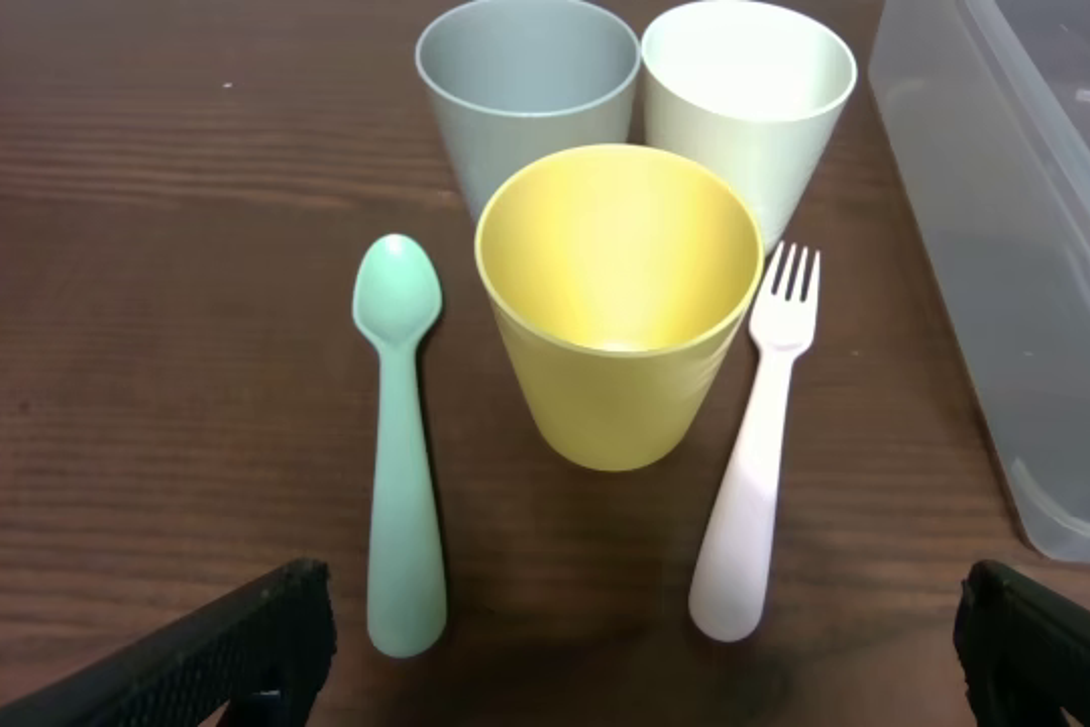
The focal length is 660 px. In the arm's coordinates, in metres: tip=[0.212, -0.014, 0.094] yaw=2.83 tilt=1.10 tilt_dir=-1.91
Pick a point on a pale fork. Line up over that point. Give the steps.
Pale fork: at (727, 586)
Where the gripper would land: (608, 718)
Error right in the picture ≈ 0.035 m
Error up in the picture ≈ 0.035 m
Picture right, in the arm's axes = (cos(yaw), sin(yaw)) = (cos(2.83), sin(2.83)) = (-0.952, 0.307)
Picture up, in the arm's axes = (-sin(yaw), cos(yaw)) = (-0.307, -0.952)
Move = error right * picture right + error up * picture up = 0.035 * (-0.952, 0.307) + 0.035 * (-0.307, -0.952) = (-0.044, -0.023) m
Target = tip + move = (0.212, -0.014) + (-0.044, -0.023) = (0.168, -0.037) m
Length of the move = sqrt((-0.044)^2 + (-0.023)^2) = 0.050 m
Lined up already (within 0.02 m)? 0.050 >= 0.02, so no
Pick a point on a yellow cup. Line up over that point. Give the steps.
Yellow cup: at (620, 235)
Where the gripper would land: (608, 718)
Error right in the picture ≈ -0.002 m
Error up in the picture ≈ 0.127 m
Picture right, in the arm's axes = (cos(yaw), sin(yaw)) = (cos(2.83), sin(2.83)) = (-0.952, 0.307)
Picture up, in the arm's axes = (-sin(yaw), cos(yaw)) = (-0.307, -0.952)
Move = error right * picture right + error up * picture up = -0.002 * (-0.952, 0.307) + 0.127 * (-0.307, -0.952) = (-0.037, -0.122) m
Target = tip + move = (0.212, -0.014) + (-0.037, -0.122) = (0.175, -0.136) m
Length of the move = sqrt((-0.037)^2 + (-0.122)^2) = 0.127 m
Lined up already (within 0.02 m)? 0.127 >= 0.02, so no
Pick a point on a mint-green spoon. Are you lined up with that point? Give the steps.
Mint-green spoon: at (396, 289)
Where the gripper would land: (608, 718)
Error right in the picture ≈ -0.086 m
Error up in the picture ≈ 0.141 m
Picture right, in the arm's axes = (cos(yaw), sin(yaw)) = (cos(2.83), sin(2.83)) = (-0.952, 0.307)
Picture up, in the arm's axes = (-sin(yaw), cos(yaw)) = (-0.307, -0.952)
Move = error right * picture right + error up * picture up = -0.086 * (-0.952, 0.307) + 0.141 * (-0.307, -0.952) = (0.039, -0.161) m
Target = tip + move = (0.212, -0.014) + (0.039, -0.161) = (0.251, -0.175) m
Length of the move = sqrt(0.039^2 + (-0.161)^2) = 0.166 m
Lined up (within 0.02 m)? 0.166 >= 0.02, so no
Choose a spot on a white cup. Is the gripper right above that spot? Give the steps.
White cup: at (749, 79)
Where the gripper would land: (608, 718)
Error right in the picture ≈ 0.047 m
Error up in the picture ≈ 0.217 m
Picture right, in the arm's axes = (cos(yaw), sin(yaw)) = (cos(2.83), sin(2.83)) = (-0.952, 0.307)
Picture up, in the arm's axes = (-sin(yaw), cos(yaw)) = (-0.307, -0.952)
Move = error right * picture right + error up * picture up = 0.047 * (-0.952, 0.307) + 0.217 * (-0.307, -0.952) = (-0.111, -0.192) m
Target = tip + move = (0.212, -0.014) + (-0.111, -0.192) = (0.101, -0.206) m
Length of the move = sqrt((-0.111)^2 + (-0.192)^2) = 0.222 m
Lined up (within 0.02 m)? 0.222 >= 0.02, so no
